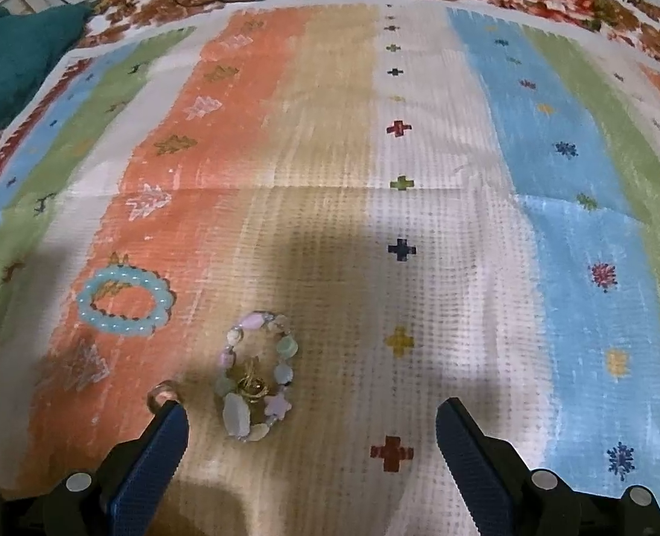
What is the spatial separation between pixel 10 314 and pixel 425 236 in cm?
32.4

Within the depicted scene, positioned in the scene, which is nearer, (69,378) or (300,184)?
(69,378)

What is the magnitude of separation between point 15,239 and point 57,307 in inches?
5.27

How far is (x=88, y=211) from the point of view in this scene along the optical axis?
0.884ft

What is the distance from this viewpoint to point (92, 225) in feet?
0.850

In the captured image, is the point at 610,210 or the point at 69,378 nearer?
the point at 69,378

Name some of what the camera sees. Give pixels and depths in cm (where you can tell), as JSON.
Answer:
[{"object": "pastel shell-and-bead bracelet", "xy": [256, 382]}, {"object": "striped patterned mat", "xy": [531, 255], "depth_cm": 20.5}, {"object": "small ring", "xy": [163, 395]}]

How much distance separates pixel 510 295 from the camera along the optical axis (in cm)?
19.2

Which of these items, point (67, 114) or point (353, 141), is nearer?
point (353, 141)

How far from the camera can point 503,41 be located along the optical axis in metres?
0.379

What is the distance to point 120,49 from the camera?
1.631ft

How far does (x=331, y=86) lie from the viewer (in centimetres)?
32.7

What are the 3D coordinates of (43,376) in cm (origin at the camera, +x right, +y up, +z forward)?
(-19.5, -6.7, 18.8)

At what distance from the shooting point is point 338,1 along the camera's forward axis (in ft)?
1.528

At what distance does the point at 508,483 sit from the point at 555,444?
0.114 metres

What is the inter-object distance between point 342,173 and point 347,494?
20.1 cm

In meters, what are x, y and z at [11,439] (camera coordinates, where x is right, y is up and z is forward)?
(-0.220, -0.110, 0.163)

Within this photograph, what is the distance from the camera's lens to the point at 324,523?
0.139m
